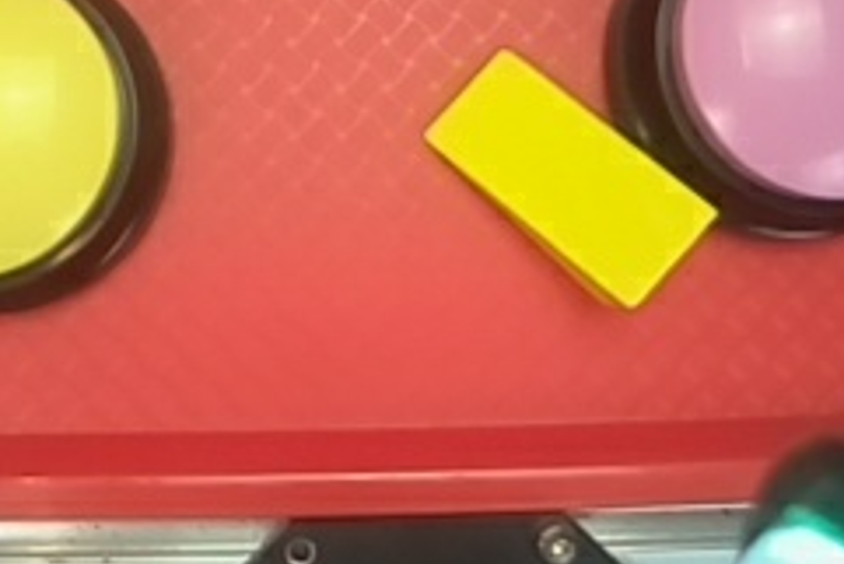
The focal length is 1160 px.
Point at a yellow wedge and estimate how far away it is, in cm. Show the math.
Location: (569, 176)
Edge pixels: (463, 91), (675, 268)
Apparent span = sqrt((675 - 463)**2 + (268 - 91)**2) = 276 px
Physical span ~ 6.5 cm
Distance from the camera = focal length * physical span / apparent span = 1160 * 6.5 / 276 = 27.3 cm
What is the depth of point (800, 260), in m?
0.284
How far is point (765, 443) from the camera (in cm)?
27.5
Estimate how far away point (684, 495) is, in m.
0.268
